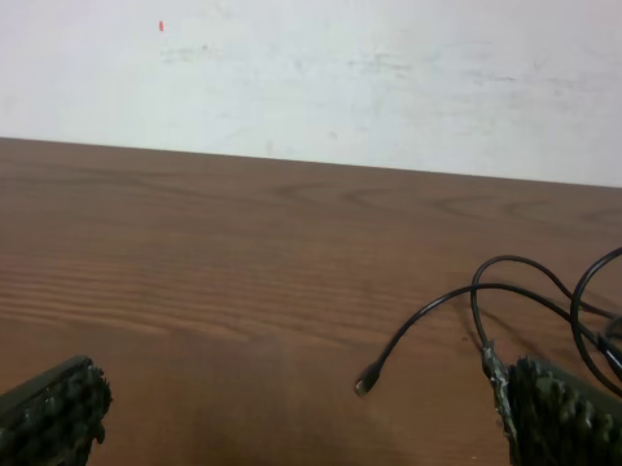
Depth-wise, of the pale wall at (x=411, y=78) and pixel (x=172, y=370), the nearer is pixel (x=172, y=370).
Between pixel (x=555, y=386) and pixel (x=608, y=357), the greater distance from the camera belongs to pixel (x=608, y=357).
Measured from the camera, the closer of pixel (x=78, y=440) and pixel (x=158, y=439) is pixel (x=78, y=440).
Out of pixel (x=127, y=254) and pixel (x=241, y=431), closest to the camera is pixel (x=241, y=431).
Pixel (x=555, y=386) and the pale wall at (x=411, y=78) are 53.3 centimetres apart.
